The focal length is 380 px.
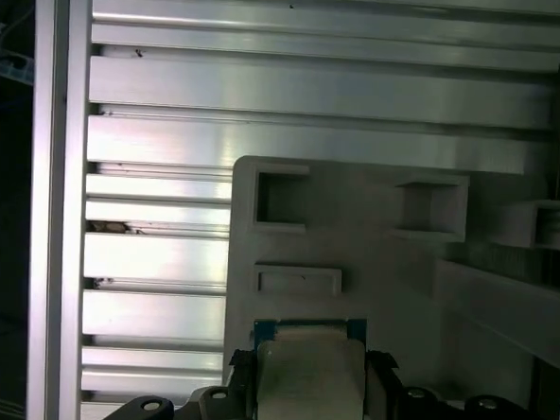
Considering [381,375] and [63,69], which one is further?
[63,69]

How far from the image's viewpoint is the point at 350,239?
251 mm

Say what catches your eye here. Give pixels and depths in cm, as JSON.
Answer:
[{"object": "grey tray", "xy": [383, 263], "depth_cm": 25.2}, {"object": "cpu", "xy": [308, 381], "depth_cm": 14.0}]

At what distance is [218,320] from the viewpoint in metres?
0.257

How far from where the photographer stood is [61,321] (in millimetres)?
259

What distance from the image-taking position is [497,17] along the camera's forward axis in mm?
257

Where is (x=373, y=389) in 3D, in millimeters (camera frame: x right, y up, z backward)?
(33, -64, -129)

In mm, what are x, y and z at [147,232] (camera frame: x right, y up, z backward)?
(-92, -15, -259)

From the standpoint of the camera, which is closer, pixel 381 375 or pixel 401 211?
pixel 381 375

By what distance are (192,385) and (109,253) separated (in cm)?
10.9

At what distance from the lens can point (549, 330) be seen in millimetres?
139

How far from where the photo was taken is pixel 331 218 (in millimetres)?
251

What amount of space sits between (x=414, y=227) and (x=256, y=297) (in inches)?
4.60

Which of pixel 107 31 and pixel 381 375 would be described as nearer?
pixel 381 375

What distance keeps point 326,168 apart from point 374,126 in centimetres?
4.6

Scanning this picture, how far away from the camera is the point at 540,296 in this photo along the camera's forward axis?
14.9cm

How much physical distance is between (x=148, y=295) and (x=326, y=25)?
0.730 ft

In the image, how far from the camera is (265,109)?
0.842 ft
